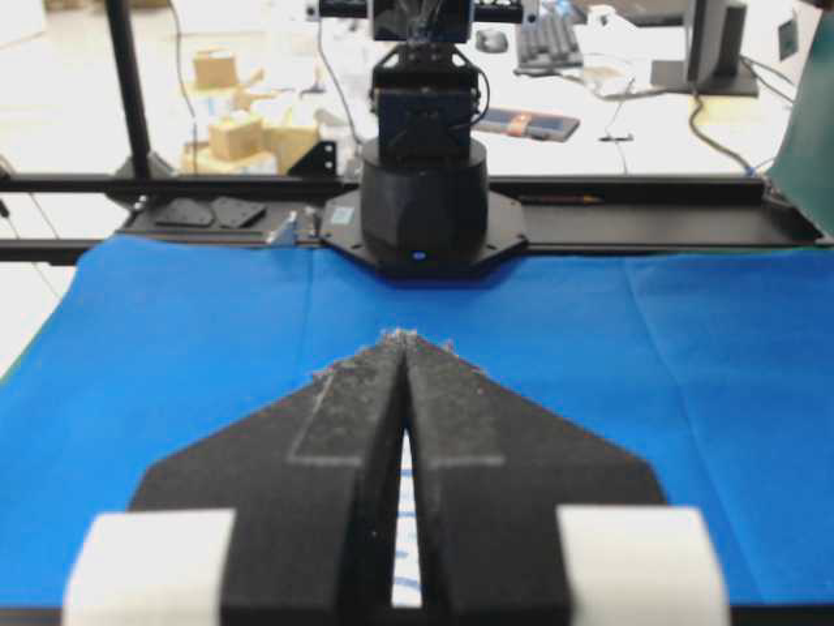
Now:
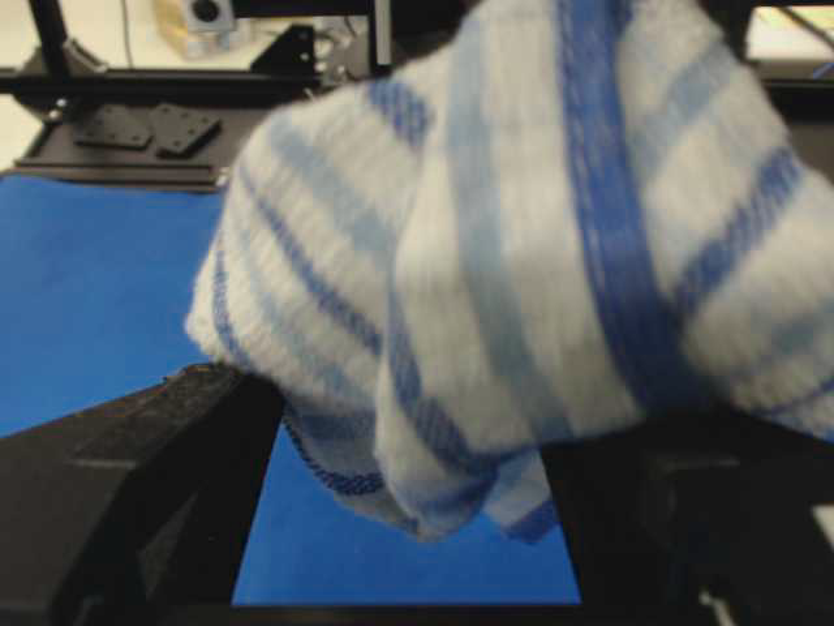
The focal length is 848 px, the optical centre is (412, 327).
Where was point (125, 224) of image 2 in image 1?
[199, 271]
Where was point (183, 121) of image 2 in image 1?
[237, 208]
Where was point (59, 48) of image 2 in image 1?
[145, 157]
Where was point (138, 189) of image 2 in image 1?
[207, 250]
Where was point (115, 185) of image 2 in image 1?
[188, 249]
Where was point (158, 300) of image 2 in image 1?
[228, 314]
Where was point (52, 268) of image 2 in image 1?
[147, 297]
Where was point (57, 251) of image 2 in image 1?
[150, 287]
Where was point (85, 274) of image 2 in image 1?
[172, 300]
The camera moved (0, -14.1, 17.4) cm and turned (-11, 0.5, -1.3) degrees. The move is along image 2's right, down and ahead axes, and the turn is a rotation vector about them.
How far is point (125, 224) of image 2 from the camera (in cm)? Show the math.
In image 1: (199, 271)
Lens distortion: small
With the camera's turn undone = (199, 271) rotated by (11, -0.5, 1.3) degrees = (187, 98)
Parallax in y = 98 − 224 = -126 px
Pixels from centre = 98 − 327 = -229 px
Depth = (focal length × move down − pixels from centre × move ahead) / parallax = (848 × (-14.1) − (-229) × 17.4) / (-126) = (-11956.8 − (-3984.6)) / (-126) = -7972.2 / (-126) = 63.3 cm
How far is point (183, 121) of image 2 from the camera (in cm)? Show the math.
In image 1: (237, 208)
Lens distortion: small
With the camera's turn undone = (237, 208) rotated by (11, -0.5, 1.3) degrees = (225, 30)
Parallax in y = 30 − 121 = -91 px
Pixels from centre = 30 − 327 = -297 px
Depth = (focal length × move down − pixels from centre × move ahead) / parallax = (848 × (-14.1) − (-297) × 17.4) / (-91) = (-11956.8 − (-5167.8)) / (-91) = -6789 / (-91) = 74.6 cm
